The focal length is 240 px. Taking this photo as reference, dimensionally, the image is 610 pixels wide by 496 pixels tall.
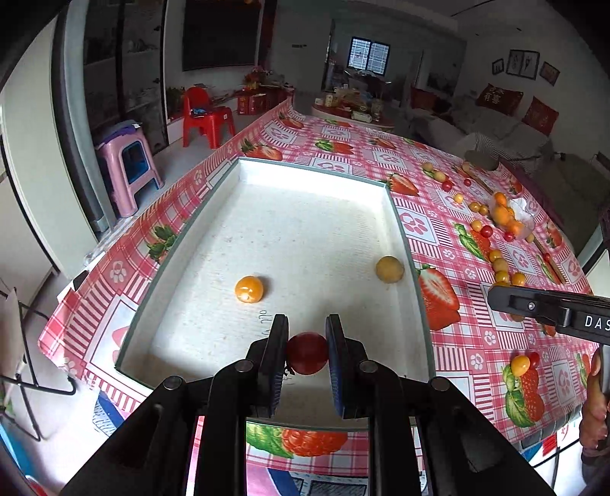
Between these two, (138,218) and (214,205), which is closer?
(138,218)

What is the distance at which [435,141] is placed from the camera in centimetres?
192.6

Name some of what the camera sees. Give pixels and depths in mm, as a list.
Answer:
- white tray (305, 235): 251 mm
- red tomato (307, 351): 107 mm
- small orange fruit (248, 290): 175 mm
- tan round fruit (389, 269): 209 mm

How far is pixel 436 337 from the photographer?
188mm

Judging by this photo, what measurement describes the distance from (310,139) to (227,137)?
1747 millimetres

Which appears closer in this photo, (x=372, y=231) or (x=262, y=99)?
(x=372, y=231)

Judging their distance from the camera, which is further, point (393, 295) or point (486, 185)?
point (486, 185)

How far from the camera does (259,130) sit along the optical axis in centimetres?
41.0

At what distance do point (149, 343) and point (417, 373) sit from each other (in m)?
0.20

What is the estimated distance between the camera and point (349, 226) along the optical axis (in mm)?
273

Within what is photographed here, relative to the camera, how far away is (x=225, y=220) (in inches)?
9.87

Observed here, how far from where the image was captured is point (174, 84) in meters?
1.50

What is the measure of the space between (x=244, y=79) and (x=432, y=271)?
12.636 feet

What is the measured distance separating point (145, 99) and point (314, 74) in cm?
379.3

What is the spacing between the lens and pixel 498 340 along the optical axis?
0.19 m

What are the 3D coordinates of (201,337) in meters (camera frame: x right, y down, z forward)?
(-0.080, 0.058, 0.158)

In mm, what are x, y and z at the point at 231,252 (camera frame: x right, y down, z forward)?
(-73, -9, 220)

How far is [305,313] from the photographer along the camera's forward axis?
7.35 inches
